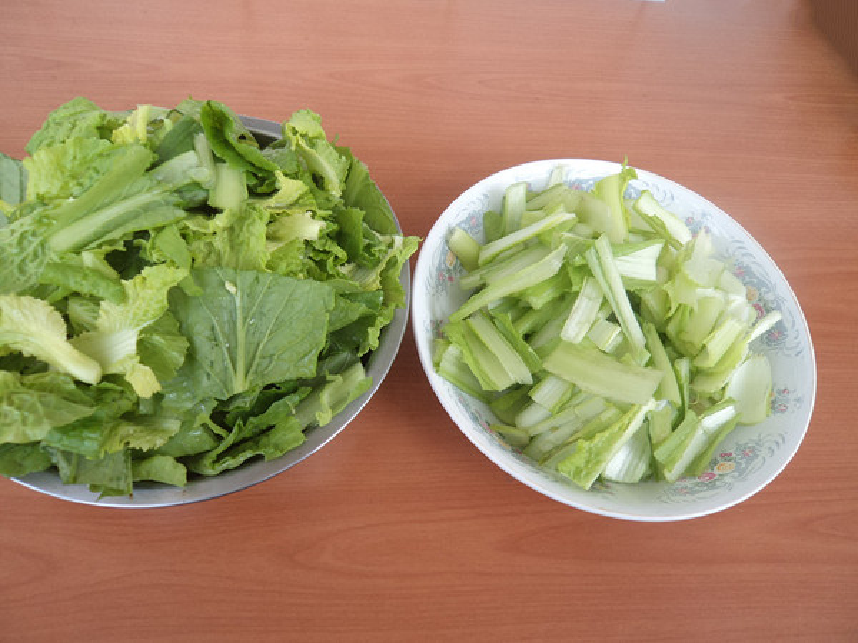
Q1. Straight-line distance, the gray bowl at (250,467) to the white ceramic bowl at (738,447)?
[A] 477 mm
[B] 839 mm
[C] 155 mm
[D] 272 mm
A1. [D] 272 mm

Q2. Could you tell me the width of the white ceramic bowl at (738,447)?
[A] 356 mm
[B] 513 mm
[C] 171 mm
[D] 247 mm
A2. [D] 247 mm

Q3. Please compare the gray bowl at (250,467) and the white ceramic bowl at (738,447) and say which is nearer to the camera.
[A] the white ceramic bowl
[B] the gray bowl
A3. [B] the gray bowl

